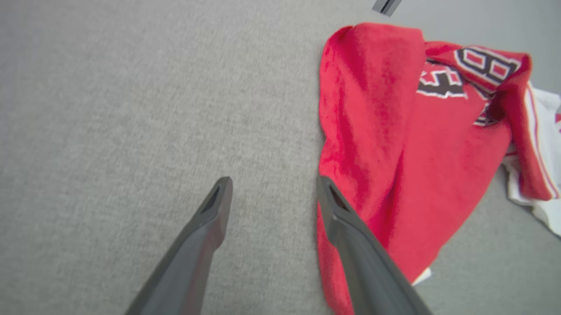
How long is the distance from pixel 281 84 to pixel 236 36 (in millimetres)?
68

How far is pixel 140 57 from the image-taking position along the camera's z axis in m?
0.16

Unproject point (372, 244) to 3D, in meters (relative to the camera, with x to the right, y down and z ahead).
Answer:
(0.029, 0.025, 0.068)

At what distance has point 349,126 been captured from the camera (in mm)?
167

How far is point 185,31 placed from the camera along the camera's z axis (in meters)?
0.18

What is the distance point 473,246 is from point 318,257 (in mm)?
136

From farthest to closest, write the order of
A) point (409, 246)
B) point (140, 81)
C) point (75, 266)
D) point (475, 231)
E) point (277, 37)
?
point (277, 37) > point (475, 231) > point (140, 81) > point (409, 246) > point (75, 266)

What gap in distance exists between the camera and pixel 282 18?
23.6 cm

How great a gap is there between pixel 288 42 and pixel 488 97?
0.704 feet

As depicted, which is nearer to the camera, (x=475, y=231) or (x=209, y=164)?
(x=209, y=164)

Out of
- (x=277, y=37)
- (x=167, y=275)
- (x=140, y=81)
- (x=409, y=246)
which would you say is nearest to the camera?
(x=167, y=275)

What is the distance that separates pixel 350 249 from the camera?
7.0 cm

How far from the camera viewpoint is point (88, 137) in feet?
0.41

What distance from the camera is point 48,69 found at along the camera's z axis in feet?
0.45

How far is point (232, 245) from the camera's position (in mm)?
125

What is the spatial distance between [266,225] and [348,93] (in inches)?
5.16

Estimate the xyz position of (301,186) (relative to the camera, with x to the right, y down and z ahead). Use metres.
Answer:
(0.014, 0.014, 0.147)

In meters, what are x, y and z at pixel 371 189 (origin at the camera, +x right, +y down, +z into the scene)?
(0.060, 0.015, 0.141)

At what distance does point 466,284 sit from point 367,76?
7.17 inches

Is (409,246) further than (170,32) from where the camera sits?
No

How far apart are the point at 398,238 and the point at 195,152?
13.8 cm

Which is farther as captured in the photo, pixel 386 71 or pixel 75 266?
pixel 386 71

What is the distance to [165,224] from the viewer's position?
0.392 ft
